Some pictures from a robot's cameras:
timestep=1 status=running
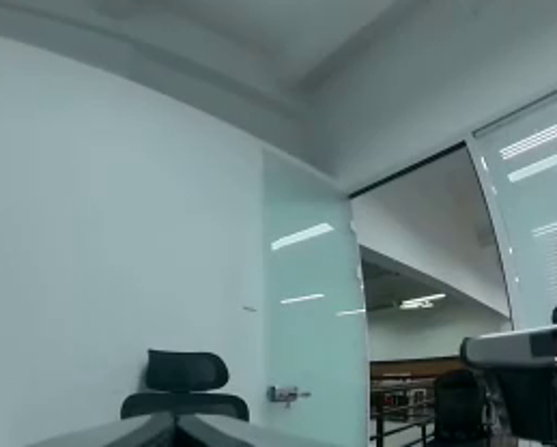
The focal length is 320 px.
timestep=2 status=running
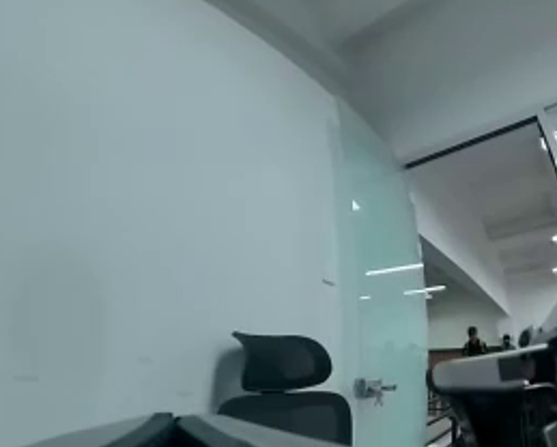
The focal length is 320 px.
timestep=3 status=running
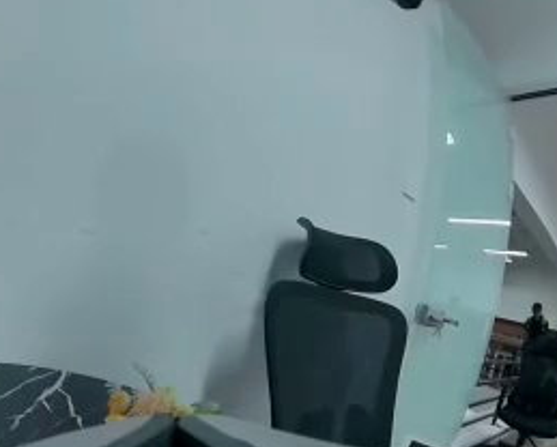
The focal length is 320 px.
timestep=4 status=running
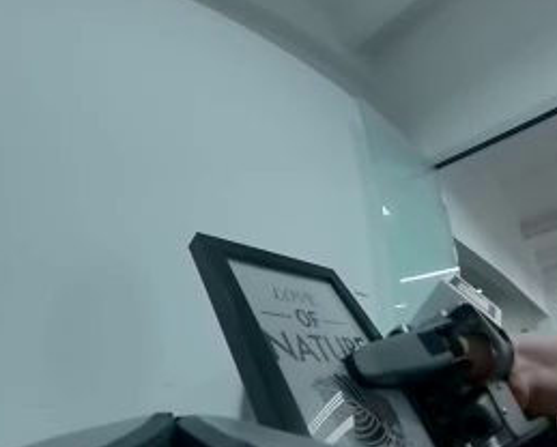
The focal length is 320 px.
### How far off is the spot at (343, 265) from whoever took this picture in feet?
4.1 feet

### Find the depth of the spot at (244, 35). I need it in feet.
4.5 feet

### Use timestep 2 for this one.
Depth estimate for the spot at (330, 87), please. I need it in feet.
8.3 feet

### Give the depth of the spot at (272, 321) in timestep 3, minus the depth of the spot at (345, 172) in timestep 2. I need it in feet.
-3.2 feet

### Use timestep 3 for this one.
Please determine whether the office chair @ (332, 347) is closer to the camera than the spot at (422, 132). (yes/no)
yes

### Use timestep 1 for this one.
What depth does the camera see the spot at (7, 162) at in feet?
3.2 feet

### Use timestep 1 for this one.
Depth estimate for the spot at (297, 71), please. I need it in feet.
9.1 feet

